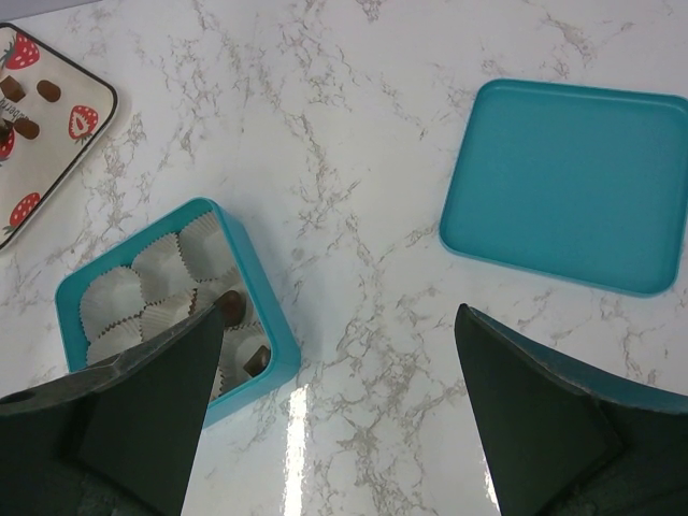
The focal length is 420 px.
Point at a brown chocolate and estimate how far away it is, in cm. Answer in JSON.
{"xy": [48, 90], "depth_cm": 57.4}
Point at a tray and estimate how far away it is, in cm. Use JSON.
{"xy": [570, 185], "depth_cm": 36.9}
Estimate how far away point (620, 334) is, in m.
0.324
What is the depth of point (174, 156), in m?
0.495
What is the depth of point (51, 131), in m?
0.559
